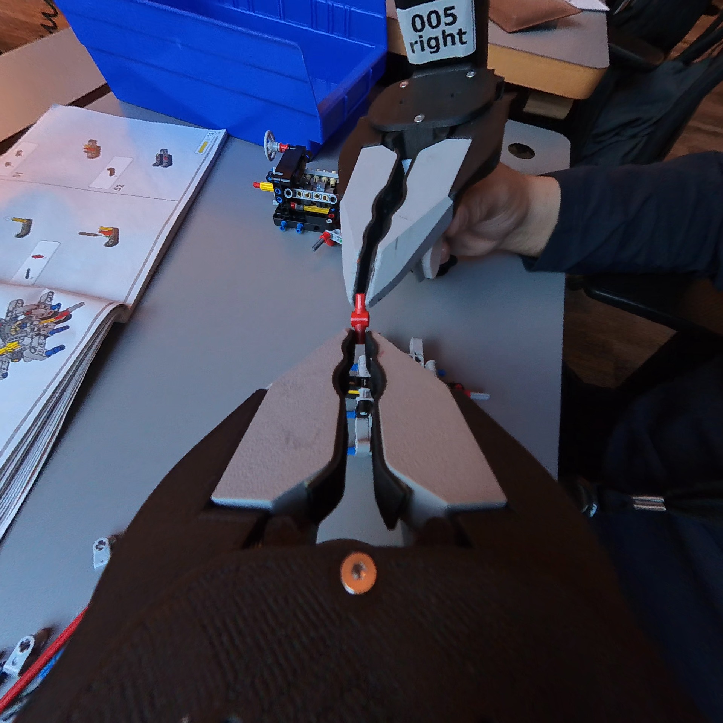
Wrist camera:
Q: Need depth of pixel (224,482) from the camera. Measure in millimeters.
A: 68 mm.
Q: Let me know whether pixel (716,379) is farther from the camera than 90 mm.
A: Yes.
Q: In this picture, how far from the camera is pixel (56,101), in millimeters?
A: 365 mm.
